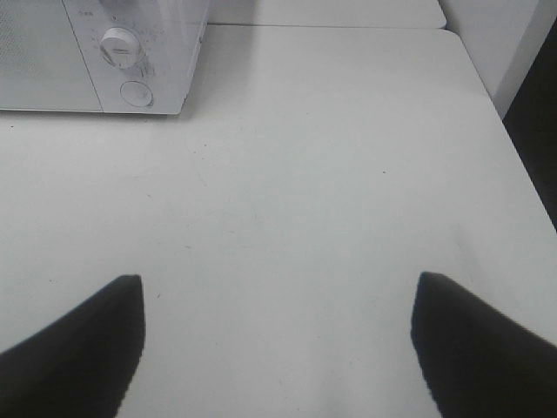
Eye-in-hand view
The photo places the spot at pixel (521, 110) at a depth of 59cm.
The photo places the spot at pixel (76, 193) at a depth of 46cm.
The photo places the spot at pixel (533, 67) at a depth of 54cm.
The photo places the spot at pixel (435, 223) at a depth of 44cm.
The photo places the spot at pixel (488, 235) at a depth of 44cm.
